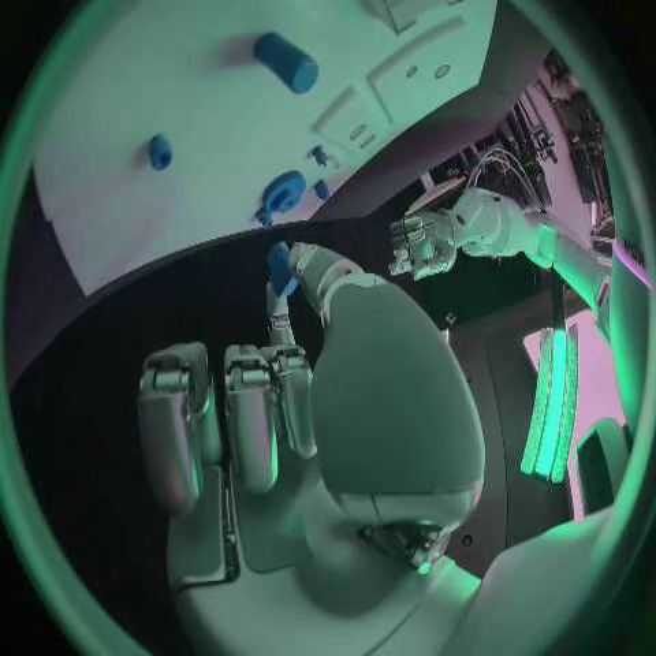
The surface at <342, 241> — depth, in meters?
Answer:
1.108 m
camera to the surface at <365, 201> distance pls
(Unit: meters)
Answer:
0.499 m
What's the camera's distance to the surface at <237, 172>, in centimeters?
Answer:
13.9 cm
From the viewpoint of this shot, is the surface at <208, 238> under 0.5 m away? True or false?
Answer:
true
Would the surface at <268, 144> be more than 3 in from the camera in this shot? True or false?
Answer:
true
